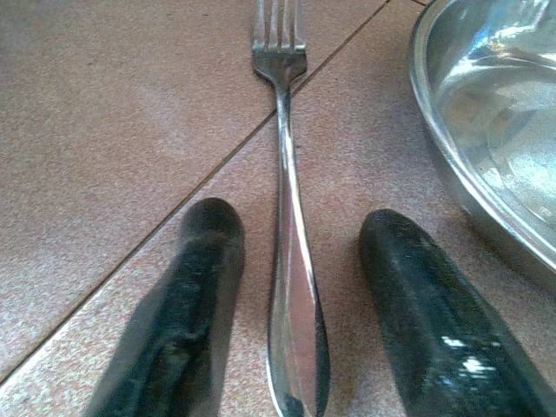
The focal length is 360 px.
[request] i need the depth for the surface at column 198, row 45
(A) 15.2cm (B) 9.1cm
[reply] A
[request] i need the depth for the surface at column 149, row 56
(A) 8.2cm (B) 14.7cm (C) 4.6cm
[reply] B
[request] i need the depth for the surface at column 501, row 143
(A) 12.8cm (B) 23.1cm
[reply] A
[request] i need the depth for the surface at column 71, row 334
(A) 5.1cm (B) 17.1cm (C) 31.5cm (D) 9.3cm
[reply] D
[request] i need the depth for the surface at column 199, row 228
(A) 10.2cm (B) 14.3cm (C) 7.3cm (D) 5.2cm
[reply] A
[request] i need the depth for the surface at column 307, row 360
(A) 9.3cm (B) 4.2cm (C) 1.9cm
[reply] A
